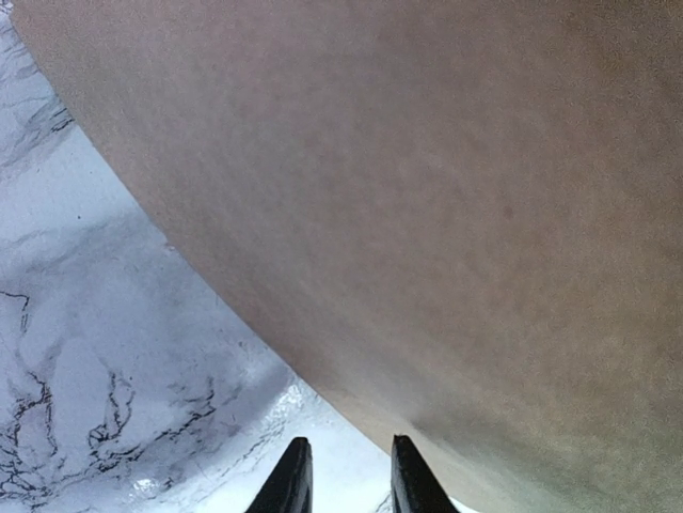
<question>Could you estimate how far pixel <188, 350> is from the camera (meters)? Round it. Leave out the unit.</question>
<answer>0.10</answer>
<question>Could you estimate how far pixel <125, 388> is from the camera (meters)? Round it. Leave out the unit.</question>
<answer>0.09</answer>
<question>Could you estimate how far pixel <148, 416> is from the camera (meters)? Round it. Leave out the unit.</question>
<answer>0.10</answer>
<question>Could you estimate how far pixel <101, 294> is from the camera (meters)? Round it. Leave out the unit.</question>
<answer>0.09</answer>
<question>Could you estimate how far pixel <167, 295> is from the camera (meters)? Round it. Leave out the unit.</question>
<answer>0.10</answer>
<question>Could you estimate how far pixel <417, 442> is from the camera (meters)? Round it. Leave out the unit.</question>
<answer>0.09</answer>
